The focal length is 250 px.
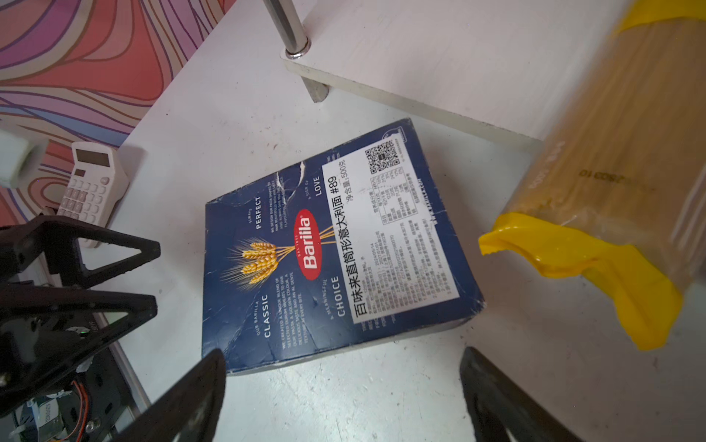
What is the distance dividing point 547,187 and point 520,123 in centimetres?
7.0

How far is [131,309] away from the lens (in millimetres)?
157

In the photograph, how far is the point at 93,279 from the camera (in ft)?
0.718

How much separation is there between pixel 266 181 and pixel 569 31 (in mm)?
264

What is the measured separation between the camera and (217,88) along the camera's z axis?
395 mm

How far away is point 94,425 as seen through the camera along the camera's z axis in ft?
0.812

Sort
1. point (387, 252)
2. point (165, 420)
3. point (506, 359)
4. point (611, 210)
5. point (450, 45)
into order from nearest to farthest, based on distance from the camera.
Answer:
point (165, 420) < point (611, 210) < point (387, 252) < point (506, 359) < point (450, 45)

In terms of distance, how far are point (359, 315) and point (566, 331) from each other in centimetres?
15.7

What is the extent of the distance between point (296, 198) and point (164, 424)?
15.4 cm

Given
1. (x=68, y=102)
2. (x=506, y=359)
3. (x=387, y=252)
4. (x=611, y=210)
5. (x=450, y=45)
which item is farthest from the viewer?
(x=68, y=102)

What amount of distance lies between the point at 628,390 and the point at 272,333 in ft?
0.785

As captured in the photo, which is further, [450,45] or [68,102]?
[68,102]

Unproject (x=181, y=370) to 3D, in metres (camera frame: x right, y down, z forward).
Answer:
(-0.183, 0.147, 0.254)

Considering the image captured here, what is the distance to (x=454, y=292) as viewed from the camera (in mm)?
147

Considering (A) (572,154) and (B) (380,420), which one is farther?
(B) (380,420)

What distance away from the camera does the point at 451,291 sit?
0.147m

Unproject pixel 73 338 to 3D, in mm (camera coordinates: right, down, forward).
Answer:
(-171, 67, 143)

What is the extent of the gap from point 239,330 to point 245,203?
0.317 ft

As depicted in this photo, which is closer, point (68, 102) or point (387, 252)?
point (387, 252)

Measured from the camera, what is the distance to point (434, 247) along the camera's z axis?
6.26 inches

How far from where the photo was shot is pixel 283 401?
0.220 metres

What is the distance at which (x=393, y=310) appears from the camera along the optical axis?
0.153 meters

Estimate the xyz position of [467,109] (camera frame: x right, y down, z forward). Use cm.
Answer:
(8.8, -8.1, 19.7)
